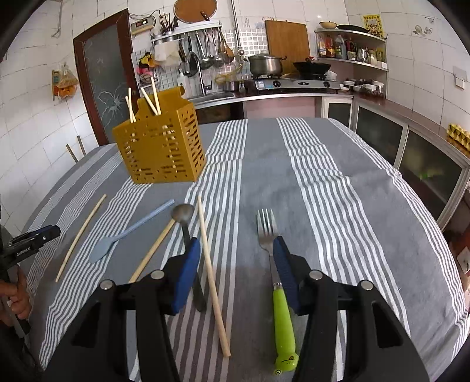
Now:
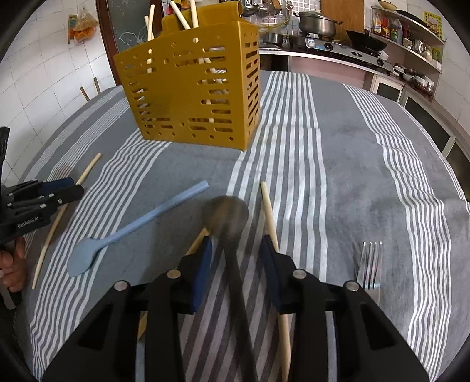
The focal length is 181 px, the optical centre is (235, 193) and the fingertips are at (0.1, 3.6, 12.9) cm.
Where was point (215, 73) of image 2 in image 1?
[172, 139]
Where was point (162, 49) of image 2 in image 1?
[141, 127]
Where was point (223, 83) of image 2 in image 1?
[177, 144]
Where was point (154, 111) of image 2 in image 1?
[139, 164]
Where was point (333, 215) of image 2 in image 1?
[244, 203]
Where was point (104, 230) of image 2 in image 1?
[116, 232]
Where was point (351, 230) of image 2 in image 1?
[255, 208]
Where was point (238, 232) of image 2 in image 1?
[189, 219]
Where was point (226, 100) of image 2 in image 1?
[179, 153]
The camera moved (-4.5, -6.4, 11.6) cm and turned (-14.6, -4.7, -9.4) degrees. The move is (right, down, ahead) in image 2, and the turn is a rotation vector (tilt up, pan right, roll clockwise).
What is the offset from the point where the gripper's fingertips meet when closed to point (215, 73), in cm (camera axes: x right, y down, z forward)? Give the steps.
In image 1: (172, 139)
Lens distortion: too large to triangulate
Estimated depth ~ 12.9 cm
Right of the camera ~ -1.7 cm
Down from the camera ~ -10.1 cm
Offset = (right, down, depth) - fingertips = (-1.7, -10.1, 12.9) - (0.1, 3.6, 12.9) = (-1.8, -13.7, 0.0) cm
Between the fingers? no
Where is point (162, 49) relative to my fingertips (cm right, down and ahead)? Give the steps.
In image 1: (141, 127)
Lens distortion: too large to triangulate
Estimated depth ~ 11.6 cm
Right of the camera ~ -6.6 cm
Down from the camera ~ -13.1 cm
Offset = (right, down, depth) - fingertips = (-6.6, -13.1, 11.6) - (0.1, 3.6, 12.9) = (-6.7, -16.7, -1.3) cm
Between the fingers? no
